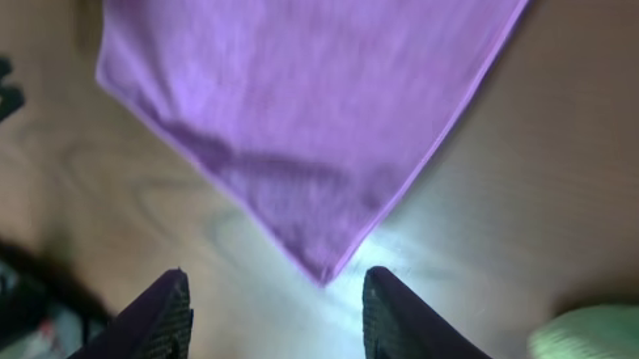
Depth-wise, along the approach, the lime-green cloth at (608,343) lies in front of the fingers by 71 mm.
To face the lime-green cloth head-on, the hand should translate 159 mm right and 97 mm down.
